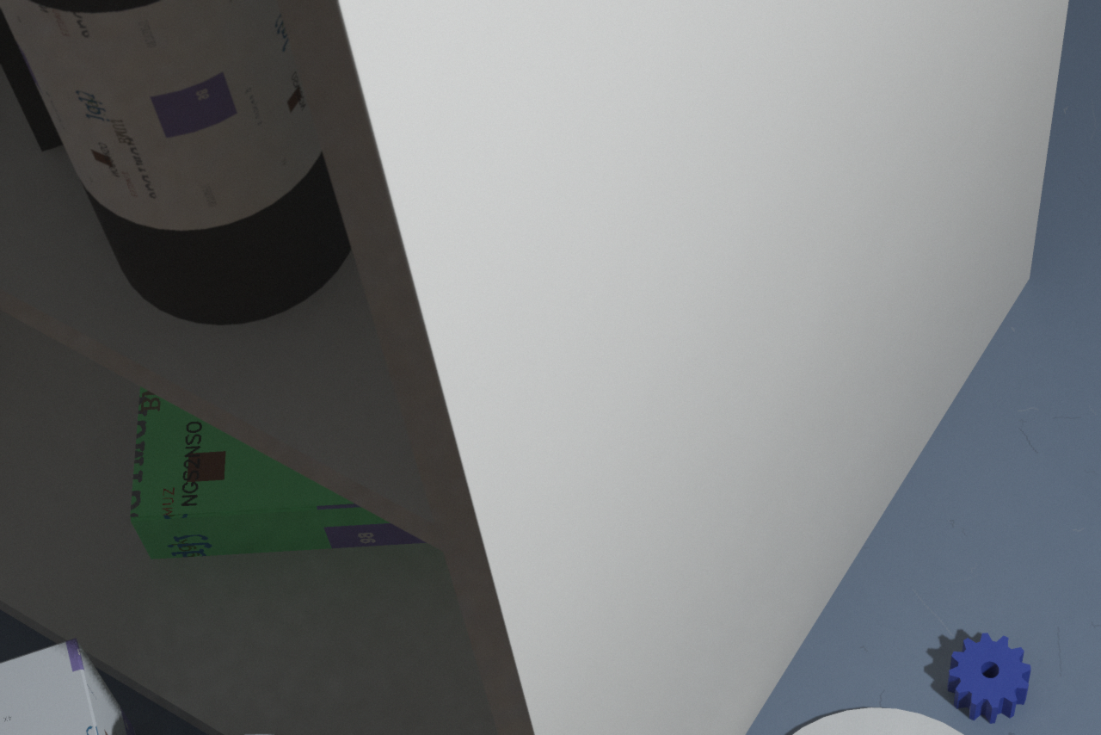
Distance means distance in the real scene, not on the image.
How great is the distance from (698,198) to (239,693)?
36.2cm

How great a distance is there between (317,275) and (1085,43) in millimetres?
495

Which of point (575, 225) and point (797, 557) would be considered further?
point (797, 557)

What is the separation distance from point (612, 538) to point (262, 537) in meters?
0.28

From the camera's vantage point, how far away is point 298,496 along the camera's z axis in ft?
2.76

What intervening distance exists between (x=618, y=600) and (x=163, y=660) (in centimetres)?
27.4

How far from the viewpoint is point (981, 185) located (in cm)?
77.6

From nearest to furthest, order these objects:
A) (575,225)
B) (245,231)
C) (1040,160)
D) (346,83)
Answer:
(346,83) → (575,225) → (245,231) → (1040,160)

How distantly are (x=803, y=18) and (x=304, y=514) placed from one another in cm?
34.9

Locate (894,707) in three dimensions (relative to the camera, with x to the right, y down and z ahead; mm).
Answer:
(118, 116, 828)

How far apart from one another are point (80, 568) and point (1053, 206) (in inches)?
15.35

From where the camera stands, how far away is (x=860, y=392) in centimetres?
75.6

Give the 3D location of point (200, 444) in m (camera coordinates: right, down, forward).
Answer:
(-0.124, 0.027, 0.855)

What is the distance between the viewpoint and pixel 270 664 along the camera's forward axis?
33.21 inches

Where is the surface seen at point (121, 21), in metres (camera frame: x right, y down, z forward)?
(-0.083, -0.067, 0.465)

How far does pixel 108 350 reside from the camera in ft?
1.85

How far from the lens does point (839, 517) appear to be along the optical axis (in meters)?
0.81

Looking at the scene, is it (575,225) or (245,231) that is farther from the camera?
(245,231)

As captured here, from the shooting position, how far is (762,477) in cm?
69.8

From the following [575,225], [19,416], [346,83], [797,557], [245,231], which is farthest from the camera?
[19,416]

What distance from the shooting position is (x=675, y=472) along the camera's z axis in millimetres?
620

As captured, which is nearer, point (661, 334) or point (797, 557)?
point (661, 334)

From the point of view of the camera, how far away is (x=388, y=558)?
860mm
